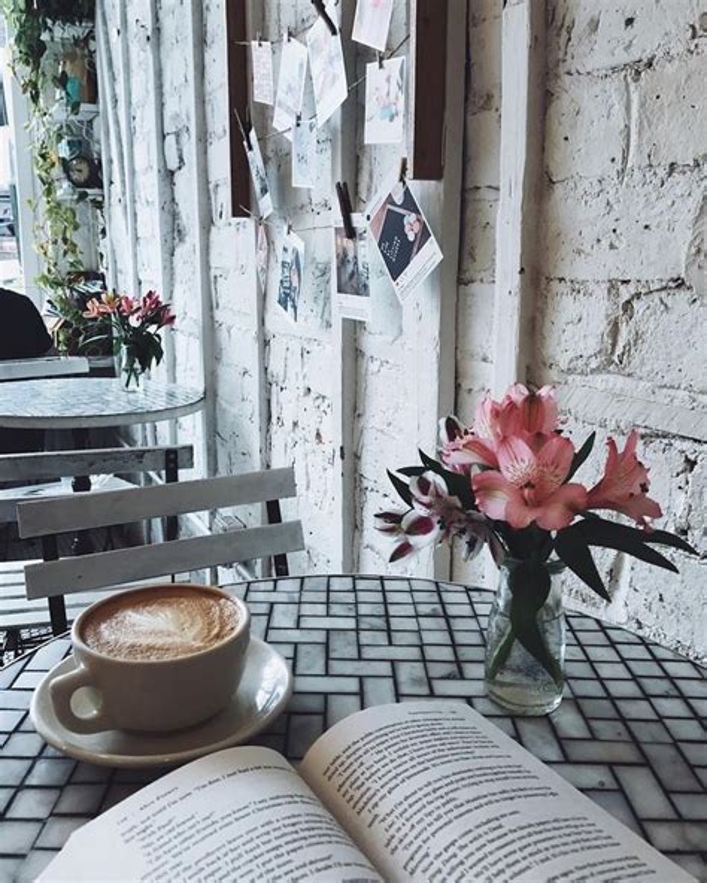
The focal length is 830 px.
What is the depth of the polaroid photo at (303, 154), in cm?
166.9
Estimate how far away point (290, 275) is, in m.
1.794
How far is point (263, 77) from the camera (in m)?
1.812
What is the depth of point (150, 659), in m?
0.634
